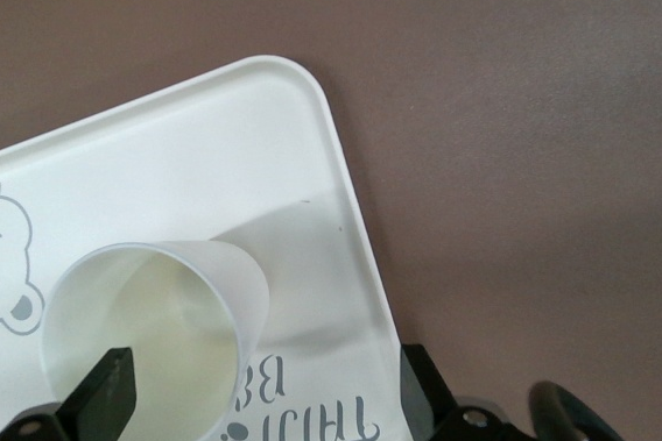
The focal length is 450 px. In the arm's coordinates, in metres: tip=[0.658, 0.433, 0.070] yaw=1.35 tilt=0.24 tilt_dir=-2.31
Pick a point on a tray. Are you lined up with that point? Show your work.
Tray: pixel (227, 155)
Spot straight below the gripper: (301, 306)
Gap right in the picture ≈ -0.037 m
Gap up in the picture ≈ 0.079 m
Picture right, in the arm's axes = (cos(yaw), sin(yaw)) = (cos(1.35), sin(1.35)) = (0.219, 0.976)
Picture up, in the arm's axes = (-sin(yaw), cos(yaw)) = (-0.976, 0.219)
Move = gap right × picture right + gap up × picture up = -0.037 × (0.219, 0.976) + 0.079 × (-0.976, 0.219) = (-0.085, -0.019) m
Target = tip + move = (0.658, 0.433) + (-0.085, -0.019) = (0.573, 0.414) m
Distance to move = √((-0.085)² + (-0.019)²) = 0.087 m
Lined up (within 0.02 m)? 0.087 ≥ 0.02, so no
